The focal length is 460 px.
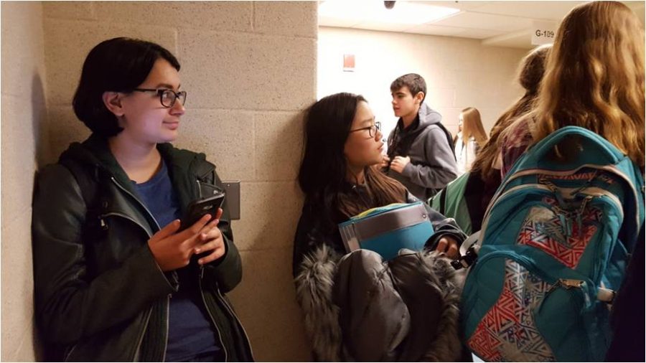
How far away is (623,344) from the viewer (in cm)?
70

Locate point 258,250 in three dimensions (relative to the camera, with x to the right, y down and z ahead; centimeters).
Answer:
(-21, 22, 148)

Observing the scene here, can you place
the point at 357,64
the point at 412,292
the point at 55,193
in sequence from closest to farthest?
the point at 55,193, the point at 412,292, the point at 357,64

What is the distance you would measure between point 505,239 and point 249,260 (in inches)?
30.7

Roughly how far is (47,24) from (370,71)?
164 inches

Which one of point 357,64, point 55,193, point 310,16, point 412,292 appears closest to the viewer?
point 55,193

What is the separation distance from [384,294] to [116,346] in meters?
0.63

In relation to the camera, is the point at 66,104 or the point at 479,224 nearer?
the point at 66,104

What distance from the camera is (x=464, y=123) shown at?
4.00 meters

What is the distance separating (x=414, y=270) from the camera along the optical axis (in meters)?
1.21

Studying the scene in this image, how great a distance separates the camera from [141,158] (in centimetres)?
118

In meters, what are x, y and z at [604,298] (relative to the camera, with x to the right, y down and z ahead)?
(0.59, 0.25, 0.97)

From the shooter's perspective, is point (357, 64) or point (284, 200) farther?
point (357, 64)

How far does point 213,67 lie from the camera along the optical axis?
1.36m

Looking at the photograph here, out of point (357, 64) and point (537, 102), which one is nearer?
point (537, 102)

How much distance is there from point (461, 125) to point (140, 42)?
3.46 metres

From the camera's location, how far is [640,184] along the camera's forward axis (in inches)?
39.6

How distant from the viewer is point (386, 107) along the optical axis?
519 centimetres

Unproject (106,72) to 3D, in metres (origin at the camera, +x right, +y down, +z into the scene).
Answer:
(-0.52, -0.26, 1.09)

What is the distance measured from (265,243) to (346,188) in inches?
12.5

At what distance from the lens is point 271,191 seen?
148 cm

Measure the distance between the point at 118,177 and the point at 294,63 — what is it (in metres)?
0.66

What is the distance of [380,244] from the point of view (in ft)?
4.44
